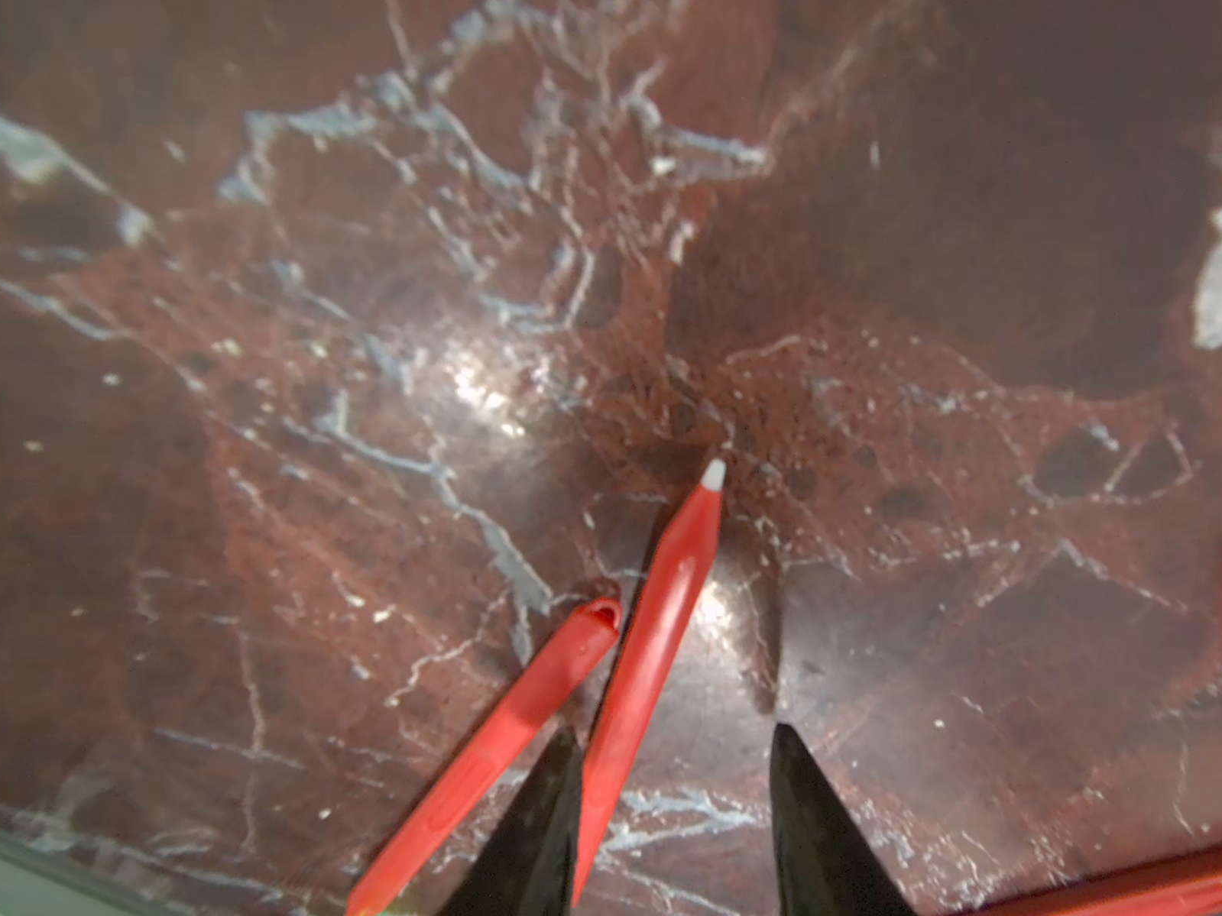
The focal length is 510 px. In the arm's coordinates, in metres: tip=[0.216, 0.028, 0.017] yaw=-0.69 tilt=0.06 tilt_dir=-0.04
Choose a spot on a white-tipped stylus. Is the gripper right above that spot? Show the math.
White-tipped stylus: at (655, 619)
Where the gripper would land: (671, 717)
Gap right in the image ≈ -0.002 m
Gap up in the image ≈ 0.027 m
Image right, in the arm's axes = (cos(yaw), sin(yaw)) = (cos(-0.69), sin(-0.69)) = (0.771, -0.637)
Image up, in the arm's axes = (-sin(yaw), cos(yaw)) = (0.637, 0.771)
Move = gap right × image right + gap up × image up = -0.002 × (0.771, -0.637) + 0.027 × (0.637, 0.771) = (0.016, 0.022) m
Target = tip + move = (0.216, 0.028) + (0.016, 0.022) = (0.232, 0.050) m
Distance to move = √(0.016² + 0.022²) = 0.027 m
Lined up (within 0.02 m)? 0.027 ≥ 0.02, so no
